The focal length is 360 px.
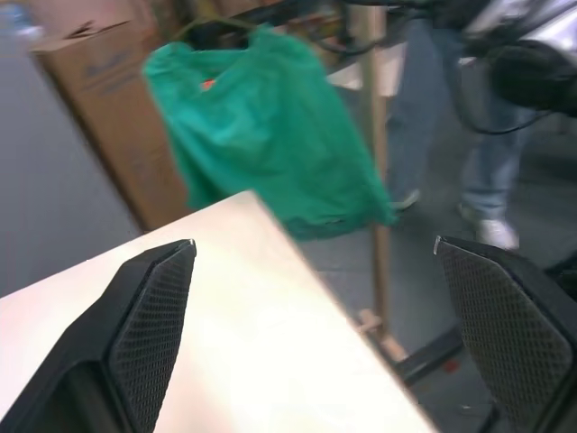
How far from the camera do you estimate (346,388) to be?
0.285 metres

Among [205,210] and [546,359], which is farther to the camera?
[205,210]

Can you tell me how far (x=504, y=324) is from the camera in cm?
7.4

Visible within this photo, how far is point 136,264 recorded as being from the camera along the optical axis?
7.9cm

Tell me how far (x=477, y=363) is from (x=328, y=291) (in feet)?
0.909

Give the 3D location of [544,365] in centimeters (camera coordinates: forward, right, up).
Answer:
(6.3, 4.6, -2.7)

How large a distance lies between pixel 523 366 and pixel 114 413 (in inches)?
3.01

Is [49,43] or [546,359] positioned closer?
[546,359]

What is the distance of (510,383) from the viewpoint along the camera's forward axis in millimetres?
73

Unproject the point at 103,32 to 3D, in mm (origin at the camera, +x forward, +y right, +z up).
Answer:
(902, -472, 475)

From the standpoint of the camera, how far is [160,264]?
0.258ft

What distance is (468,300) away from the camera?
88mm

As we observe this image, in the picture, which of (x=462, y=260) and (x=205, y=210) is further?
(x=205, y=210)

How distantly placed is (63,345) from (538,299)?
0.086 metres

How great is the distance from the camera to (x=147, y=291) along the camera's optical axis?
0.071 m

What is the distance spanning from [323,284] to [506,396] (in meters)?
0.296

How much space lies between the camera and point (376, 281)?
2.667 feet
